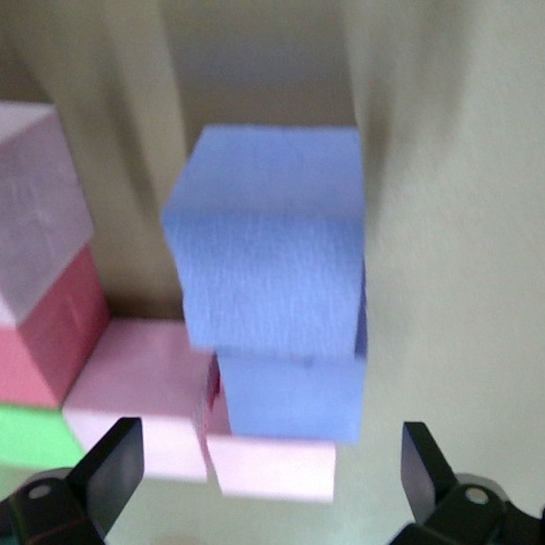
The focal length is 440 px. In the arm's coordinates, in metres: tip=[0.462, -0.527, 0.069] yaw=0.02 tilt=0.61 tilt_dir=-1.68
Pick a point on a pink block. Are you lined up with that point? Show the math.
Pink block: at (144, 371)
Spot straight below the gripper: (279, 395)
Offset right in the image ≈ -0.071 m
Offset up in the image ≈ -0.022 m (as if seen from straight overhead; perspective puts the point's pixel above the landing spot)
Image right, in the arm's axes = (cos(yaw), sin(yaw)) = (cos(0.02), sin(0.02)) = (1.000, 0.020)
Image up, in the arm's axes = (-sin(yaw), cos(yaw)) = (-0.020, 1.000)
Move = offset right × image right + offset up × image up = -0.071 × (1.000, 0.020) + (-0.022) × (-0.020, 1.000) = (-0.071, -0.023) m
Target = tip + move = (0.462, -0.527) + (-0.071, -0.023) = (0.391, -0.550) m
Distance to move = √((-0.071)² + (-0.023)²) = 0.075 m
Lined up (within 0.02 m)? 0.075 ≥ 0.02, so no
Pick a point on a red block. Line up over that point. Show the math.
Red block: at (28, 363)
Spot straight below the gripper: (279, 395)
Offset right in the image ≈ -0.105 m
Offset up in the image ≈ 0.011 m
Image right, in the arm's axes = (cos(yaw), sin(yaw)) = (cos(0.02), sin(0.02)) = (1.000, 0.020)
Image up, in the arm's axes = (-sin(yaw), cos(yaw)) = (-0.020, 1.000)
Move = offset right × image right + offset up × image up = -0.105 × (1.000, 0.020) + 0.011 × (-0.020, 1.000) = (-0.105, 0.009) m
Target = tip + move = (0.462, -0.527) + (-0.105, 0.009) = (0.357, -0.518) m
Distance to move = √((-0.105)² + 0.009²) = 0.105 m
Lined up before moving (within 0.02 m)? 0.105 ≥ 0.02, so no
